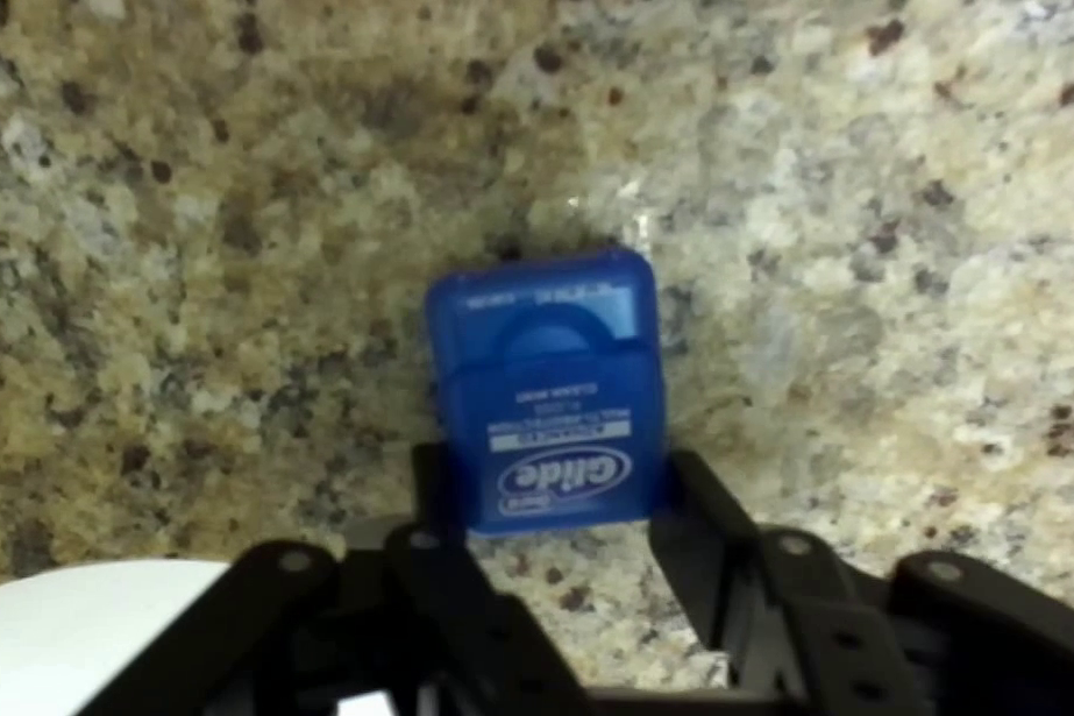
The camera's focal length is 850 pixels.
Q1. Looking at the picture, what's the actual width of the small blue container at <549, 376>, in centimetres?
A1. ~3.9 centimeters

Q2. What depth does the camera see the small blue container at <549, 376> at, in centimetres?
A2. ~14.5 centimeters

